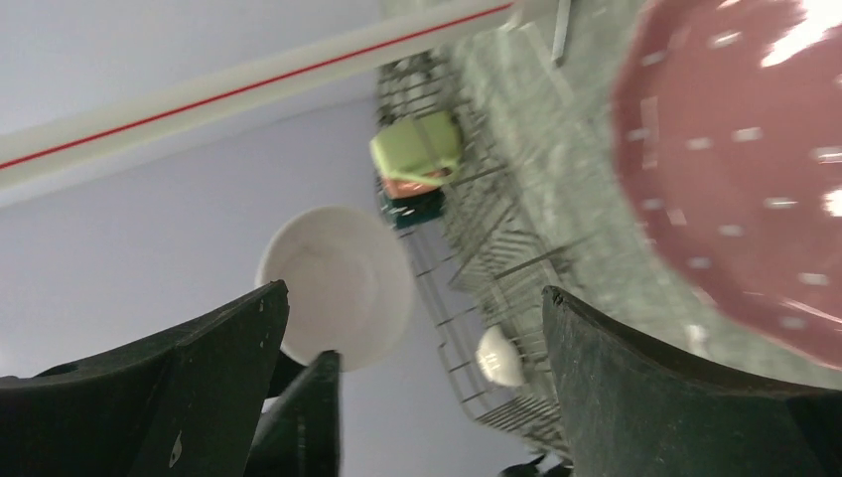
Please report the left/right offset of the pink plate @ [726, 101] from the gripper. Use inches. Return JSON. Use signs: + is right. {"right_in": 5.7}
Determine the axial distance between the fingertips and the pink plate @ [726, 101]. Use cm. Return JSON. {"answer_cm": 9.4}
